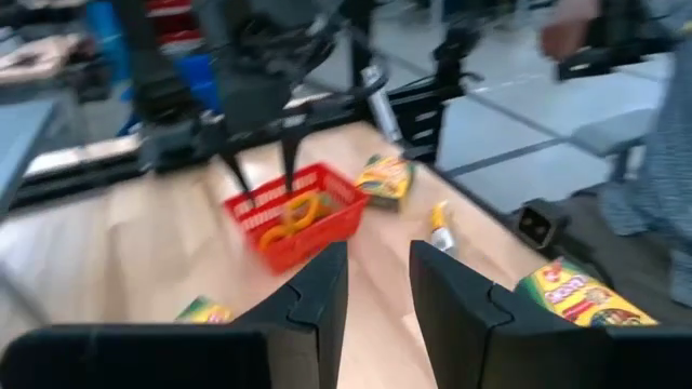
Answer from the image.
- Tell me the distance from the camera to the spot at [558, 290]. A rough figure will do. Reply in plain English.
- Estimated at 34 cm.
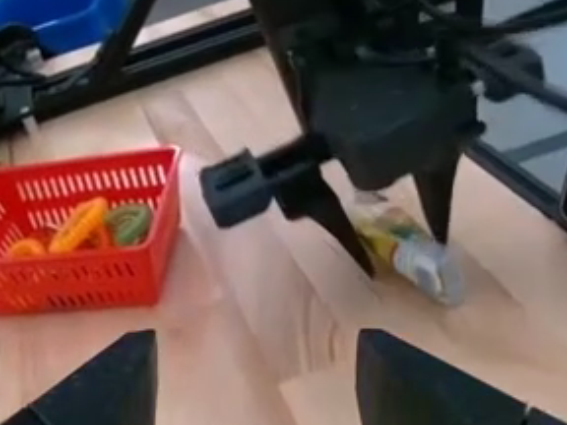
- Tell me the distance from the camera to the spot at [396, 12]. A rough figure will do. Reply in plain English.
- Estimated at 30 cm.
